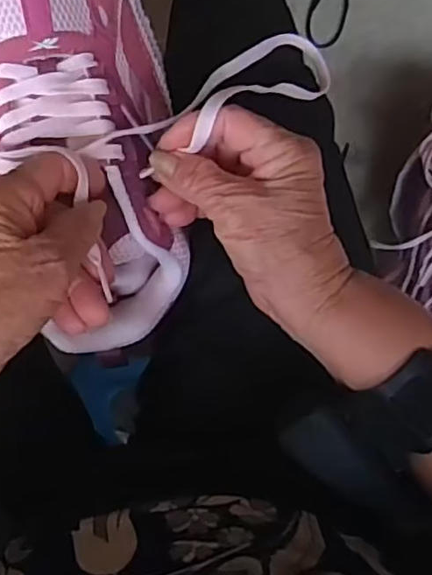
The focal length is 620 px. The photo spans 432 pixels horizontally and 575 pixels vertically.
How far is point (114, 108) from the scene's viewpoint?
0.32m

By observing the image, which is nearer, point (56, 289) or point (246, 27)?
point (56, 289)

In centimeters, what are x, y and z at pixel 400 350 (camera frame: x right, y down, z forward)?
(8.1, 2.7, 28.5)

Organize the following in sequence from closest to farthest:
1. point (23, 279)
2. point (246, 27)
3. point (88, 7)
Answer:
point (23, 279), point (88, 7), point (246, 27)

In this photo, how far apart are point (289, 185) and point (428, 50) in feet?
1.75

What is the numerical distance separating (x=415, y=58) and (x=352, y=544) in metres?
0.58

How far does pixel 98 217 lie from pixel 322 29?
517mm

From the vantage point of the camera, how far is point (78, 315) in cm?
29.9

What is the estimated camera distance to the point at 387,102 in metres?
0.74

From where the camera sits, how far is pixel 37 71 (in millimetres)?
308

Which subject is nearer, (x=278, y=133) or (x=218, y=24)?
(x=278, y=133)

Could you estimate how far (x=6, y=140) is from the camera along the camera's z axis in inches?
12.13

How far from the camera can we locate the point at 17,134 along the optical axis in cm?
30.9

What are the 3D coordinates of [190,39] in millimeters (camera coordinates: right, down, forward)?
(-22, -219, 525)

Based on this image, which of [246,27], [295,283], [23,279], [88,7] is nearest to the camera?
[23,279]

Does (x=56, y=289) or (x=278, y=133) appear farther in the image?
(x=278, y=133)

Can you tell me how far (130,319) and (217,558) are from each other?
13.3cm

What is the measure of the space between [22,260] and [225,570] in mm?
164

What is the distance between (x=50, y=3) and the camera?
30.3 cm

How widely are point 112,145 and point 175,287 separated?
0.311ft

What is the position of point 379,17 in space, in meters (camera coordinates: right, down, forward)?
(0.189, -0.314, 0.706)

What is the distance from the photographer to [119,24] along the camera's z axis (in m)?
0.34

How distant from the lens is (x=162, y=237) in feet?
1.10
